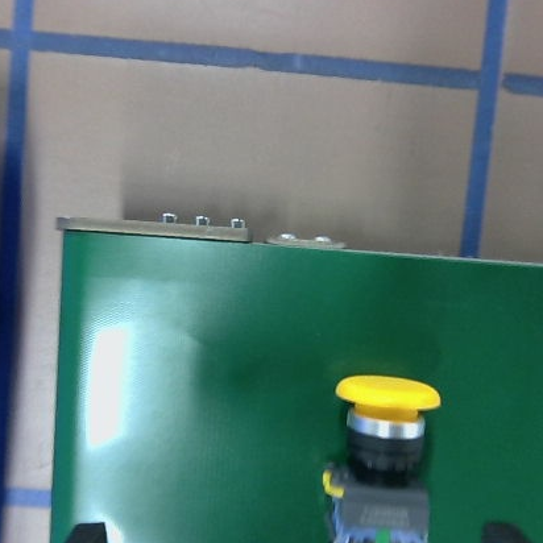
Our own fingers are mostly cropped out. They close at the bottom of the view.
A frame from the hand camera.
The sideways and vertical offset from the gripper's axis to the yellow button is 4.2 centimetres to the right and 1.4 centimetres up.
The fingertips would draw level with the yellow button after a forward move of 8.6 centimetres.
